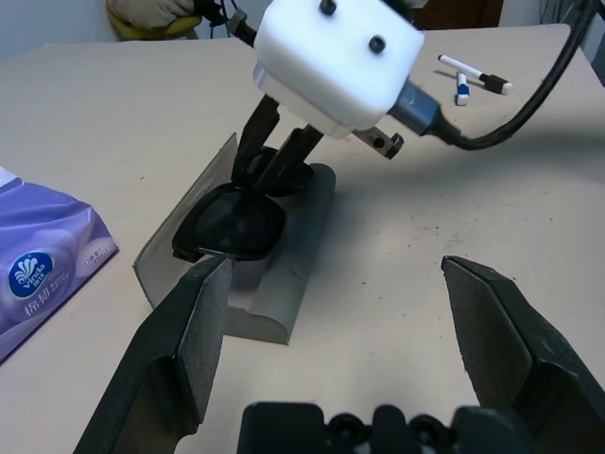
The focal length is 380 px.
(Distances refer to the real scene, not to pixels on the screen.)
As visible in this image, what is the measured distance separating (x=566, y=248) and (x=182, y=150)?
13.78 inches

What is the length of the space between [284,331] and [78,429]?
110mm

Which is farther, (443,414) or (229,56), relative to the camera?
(229,56)

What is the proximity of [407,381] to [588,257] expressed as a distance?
0.458 ft

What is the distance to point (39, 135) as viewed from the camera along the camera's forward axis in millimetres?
483

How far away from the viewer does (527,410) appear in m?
0.076

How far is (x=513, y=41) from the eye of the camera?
0.533 m

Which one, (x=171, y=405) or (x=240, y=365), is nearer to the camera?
(x=171, y=405)

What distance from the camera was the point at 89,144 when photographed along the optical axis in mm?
443

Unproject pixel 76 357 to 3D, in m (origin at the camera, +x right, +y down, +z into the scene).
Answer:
(-0.131, 0.075, 0.213)

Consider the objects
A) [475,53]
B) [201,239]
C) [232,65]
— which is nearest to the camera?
[201,239]

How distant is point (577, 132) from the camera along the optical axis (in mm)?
327

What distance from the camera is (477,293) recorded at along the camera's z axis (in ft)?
0.319

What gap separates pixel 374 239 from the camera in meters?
0.256

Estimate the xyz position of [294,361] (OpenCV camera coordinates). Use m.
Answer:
(-0.004, 0.069, 0.194)

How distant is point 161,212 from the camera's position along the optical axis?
1.032ft

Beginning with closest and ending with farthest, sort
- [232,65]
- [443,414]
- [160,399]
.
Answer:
[160,399] → [443,414] → [232,65]

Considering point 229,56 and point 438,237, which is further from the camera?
point 229,56

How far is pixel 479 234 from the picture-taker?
247 mm

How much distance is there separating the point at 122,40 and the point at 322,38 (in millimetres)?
1821

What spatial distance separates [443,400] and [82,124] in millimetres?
531

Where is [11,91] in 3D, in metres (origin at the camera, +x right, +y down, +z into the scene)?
(-0.528, -0.249, 0.668)

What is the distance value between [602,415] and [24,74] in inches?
38.94
